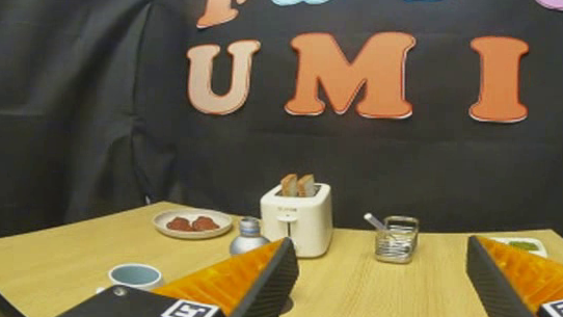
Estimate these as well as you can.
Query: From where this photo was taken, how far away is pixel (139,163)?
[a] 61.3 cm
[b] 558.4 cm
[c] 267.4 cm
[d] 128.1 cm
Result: [d]
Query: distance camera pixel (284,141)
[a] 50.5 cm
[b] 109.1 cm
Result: [b]
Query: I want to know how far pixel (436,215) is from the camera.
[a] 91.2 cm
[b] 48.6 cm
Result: [a]
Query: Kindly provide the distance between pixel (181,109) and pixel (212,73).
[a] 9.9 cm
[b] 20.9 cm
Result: [b]
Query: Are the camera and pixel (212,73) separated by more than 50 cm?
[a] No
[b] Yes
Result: [b]
